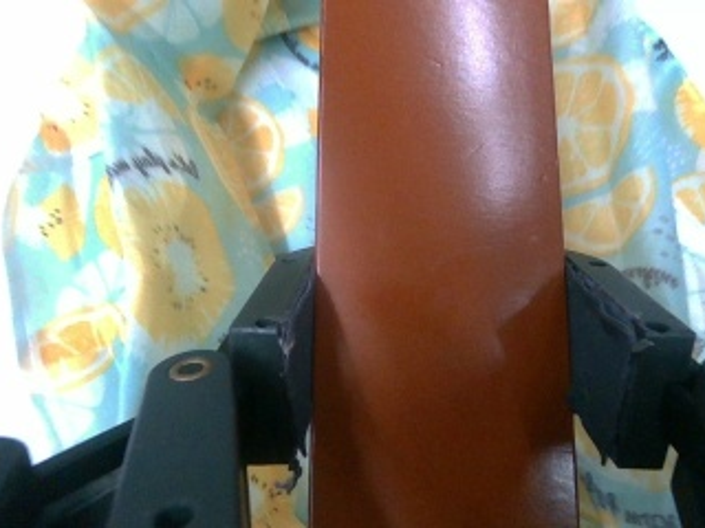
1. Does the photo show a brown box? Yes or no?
yes
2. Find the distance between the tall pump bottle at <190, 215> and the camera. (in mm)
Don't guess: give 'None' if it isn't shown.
None
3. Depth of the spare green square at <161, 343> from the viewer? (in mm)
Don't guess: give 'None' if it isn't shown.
None
